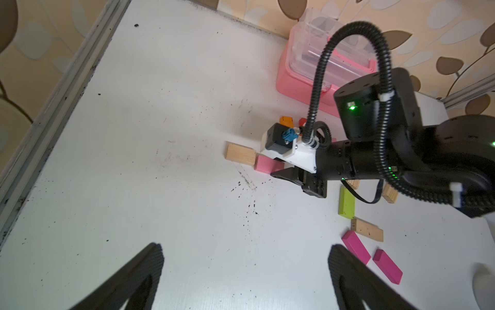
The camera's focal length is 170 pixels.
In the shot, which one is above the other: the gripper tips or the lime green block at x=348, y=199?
In the shot, the lime green block at x=348, y=199 is above the gripper tips.

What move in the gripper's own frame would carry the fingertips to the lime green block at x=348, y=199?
Go 9.0 inches right, 6.8 inches down and 9.4 inches forward.

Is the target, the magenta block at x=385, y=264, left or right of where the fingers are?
I'm going with right.

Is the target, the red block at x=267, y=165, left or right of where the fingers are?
My answer: right.

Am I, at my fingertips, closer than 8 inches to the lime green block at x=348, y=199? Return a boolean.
false

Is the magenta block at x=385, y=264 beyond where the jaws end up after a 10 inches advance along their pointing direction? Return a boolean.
false

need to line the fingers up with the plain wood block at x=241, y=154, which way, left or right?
I'd say left.

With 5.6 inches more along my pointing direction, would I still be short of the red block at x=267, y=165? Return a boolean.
true

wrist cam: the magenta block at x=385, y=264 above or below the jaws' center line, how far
I'd say 10.5 inches down.

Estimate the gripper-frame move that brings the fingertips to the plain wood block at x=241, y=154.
In the gripper's frame, the offset from the fingertips to the plain wood block at x=241, y=154 is 0.4 inches left, 2.7 inches down and 9.7 inches forward.

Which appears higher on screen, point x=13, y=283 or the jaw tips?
The jaw tips are higher in the image.

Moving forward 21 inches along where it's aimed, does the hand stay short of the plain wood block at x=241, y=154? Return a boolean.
false

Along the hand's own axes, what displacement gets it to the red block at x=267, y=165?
The TCP reaches the red block at x=267, y=165 after a tool-frame translation of 1.6 inches right, 3.6 inches down and 9.6 inches forward.

